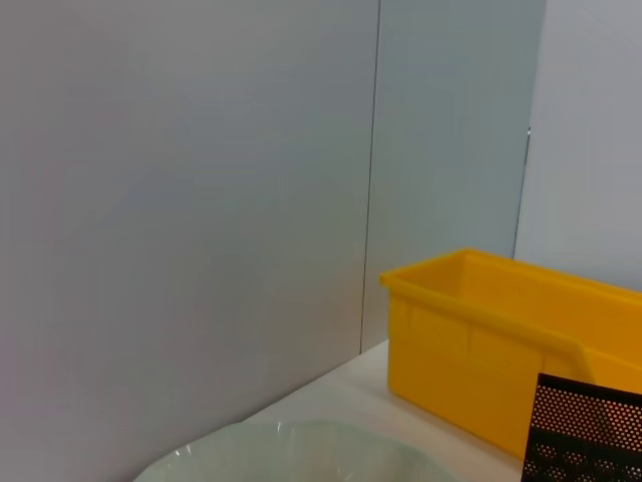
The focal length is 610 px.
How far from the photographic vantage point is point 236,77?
0.460 meters

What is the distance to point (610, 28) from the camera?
0.844m

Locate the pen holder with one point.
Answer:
(587, 431)

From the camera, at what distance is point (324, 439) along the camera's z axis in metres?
0.430

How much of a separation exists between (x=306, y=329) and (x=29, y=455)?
0.266 meters

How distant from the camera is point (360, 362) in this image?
65.3 cm

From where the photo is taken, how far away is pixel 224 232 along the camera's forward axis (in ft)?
1.579

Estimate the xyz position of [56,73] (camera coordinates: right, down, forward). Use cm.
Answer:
(-14.9, -9.9, 35.7)

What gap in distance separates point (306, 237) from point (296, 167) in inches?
2.70

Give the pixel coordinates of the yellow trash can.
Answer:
(482, 331)

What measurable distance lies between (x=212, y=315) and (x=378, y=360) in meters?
0.232

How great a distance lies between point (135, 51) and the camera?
1.289ft

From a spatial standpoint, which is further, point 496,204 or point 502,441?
point 496,204

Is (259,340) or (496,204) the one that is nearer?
(259,340)

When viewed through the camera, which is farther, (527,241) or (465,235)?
(527,241)

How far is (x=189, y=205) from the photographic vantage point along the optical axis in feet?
1.475

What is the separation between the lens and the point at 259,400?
556 mm

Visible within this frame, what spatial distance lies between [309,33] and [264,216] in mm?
157

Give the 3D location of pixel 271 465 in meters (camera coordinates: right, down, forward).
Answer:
(-0.030, 0.154, 0.429)
